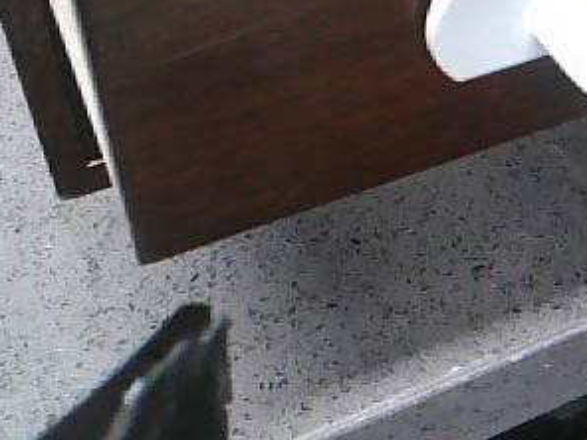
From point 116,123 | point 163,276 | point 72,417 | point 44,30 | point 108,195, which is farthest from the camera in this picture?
point 108,195

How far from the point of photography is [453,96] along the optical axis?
0.185 meters

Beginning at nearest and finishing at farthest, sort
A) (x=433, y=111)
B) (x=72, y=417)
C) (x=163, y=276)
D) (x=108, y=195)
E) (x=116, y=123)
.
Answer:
(x=72, y=417), (x=116, y=123), (x=433, y=111), (x=163, y=276), (x=108, y=195)

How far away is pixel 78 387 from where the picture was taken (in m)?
0.305

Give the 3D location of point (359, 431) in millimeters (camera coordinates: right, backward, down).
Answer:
(20, -294, 61)

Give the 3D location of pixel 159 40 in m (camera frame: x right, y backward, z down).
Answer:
(-0.020, -0.149, -0.027)

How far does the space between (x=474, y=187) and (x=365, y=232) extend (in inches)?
1.72

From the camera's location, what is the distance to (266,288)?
322mm

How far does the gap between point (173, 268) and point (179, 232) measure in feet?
0.474

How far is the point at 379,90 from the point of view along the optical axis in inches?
6.91

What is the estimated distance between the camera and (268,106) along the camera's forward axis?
0.168 m

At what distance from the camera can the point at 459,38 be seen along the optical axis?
0.168m

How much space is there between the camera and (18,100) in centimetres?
38.0

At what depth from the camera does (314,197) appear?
19.3 cm

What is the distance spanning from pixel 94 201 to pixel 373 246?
0.097 metres

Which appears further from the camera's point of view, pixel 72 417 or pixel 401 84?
pixel 401 84

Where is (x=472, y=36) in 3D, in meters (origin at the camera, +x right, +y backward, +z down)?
(0.031, -0.169, -0.032)

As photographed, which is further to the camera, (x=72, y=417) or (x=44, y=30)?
(x=44, y=30)

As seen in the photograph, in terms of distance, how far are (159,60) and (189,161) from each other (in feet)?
0.081

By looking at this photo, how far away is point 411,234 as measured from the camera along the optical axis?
33.2cm

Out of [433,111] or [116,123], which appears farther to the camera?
[433,111]

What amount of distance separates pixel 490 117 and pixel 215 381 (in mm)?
108

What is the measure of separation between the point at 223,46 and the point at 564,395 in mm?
220
